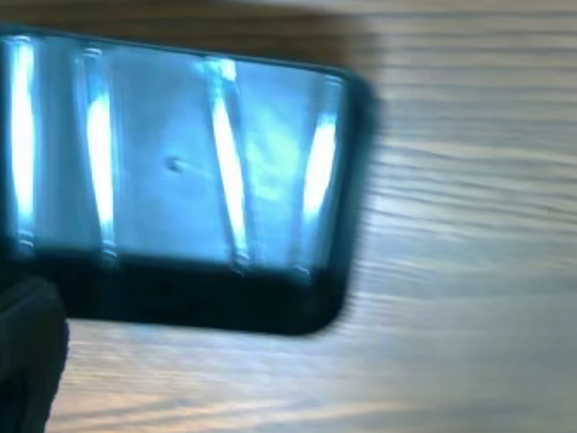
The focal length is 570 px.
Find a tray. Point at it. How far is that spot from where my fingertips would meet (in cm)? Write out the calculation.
Where the fingertips would meet: pixel (324, 316), depth: about 9.9 cm
Tray: pixel (160, 178), depth: about 28.4 cm
Ahead = object depth - fingertip depth = 28.4 - 9.9 = 18.5 cm
Right of the fingertips: about -8.1 cm
Down from the fingertips: about -1.2 cm
Total distance = sqrt(ahead^2 + right^2 + down^2) = sqrt(18.5^2 + (-8.1)^2 + (-1.2)^2) = 20.2 cm
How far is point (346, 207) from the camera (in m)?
0.294
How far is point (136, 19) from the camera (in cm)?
26.5
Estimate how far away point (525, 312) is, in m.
0.328
